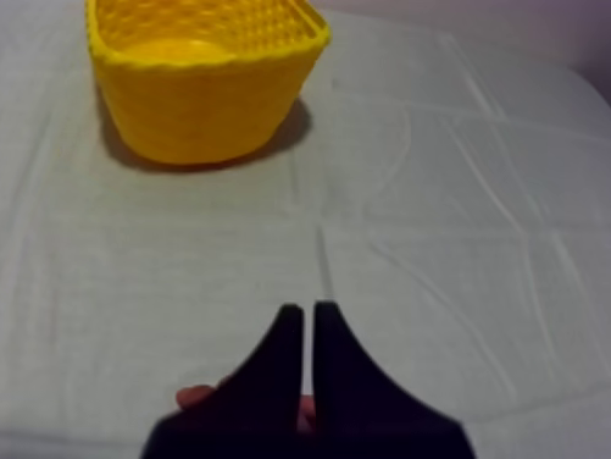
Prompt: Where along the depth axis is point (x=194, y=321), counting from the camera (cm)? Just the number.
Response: 28

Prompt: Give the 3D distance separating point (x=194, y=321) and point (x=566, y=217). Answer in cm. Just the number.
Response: 36

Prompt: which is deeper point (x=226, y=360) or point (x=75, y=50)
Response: point (x=75, y=50)

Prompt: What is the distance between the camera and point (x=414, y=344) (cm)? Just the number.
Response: 30

